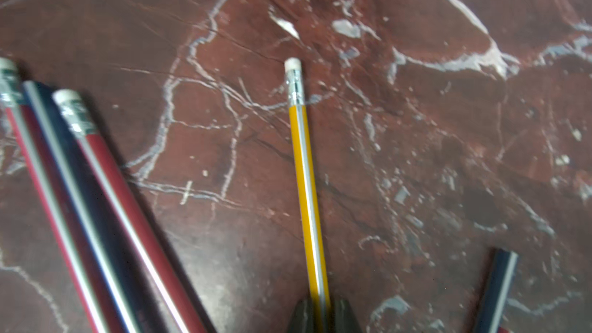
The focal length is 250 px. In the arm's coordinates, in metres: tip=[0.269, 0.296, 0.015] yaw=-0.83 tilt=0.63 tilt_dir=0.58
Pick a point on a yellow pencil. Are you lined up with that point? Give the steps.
Yellow pencil: pixel (305, 169)
Spot straight below the gripper: (323, 309)
Error right in the image ~ -0.008 m
Error up in the image ~ 0.052 m
Image right, in the arm's axes = (cos(yaw), sin(yaw)) = (cos(-0.83), sin(-0.83)) = (0.675, -0.738)
Image up, in the arm's axes = (-sin(yaw), cos(yaw)) = (0.738, 0.675)
Move = error right * image right + error up * image up = -0.008 * (0.675, -0.738) + 0.052 * (0.738, 0.675) = (0.033, 0.041) m
New position = tip + move = (0.269, 0.296) + (0.033, 0.041) = (0.302, 0.337) m
Distance to move = sqrt(0.033**2 + 0.041**2) = 0.053 m
Lined up (within 0.02 m)? 0.053 >= 0.02, so no
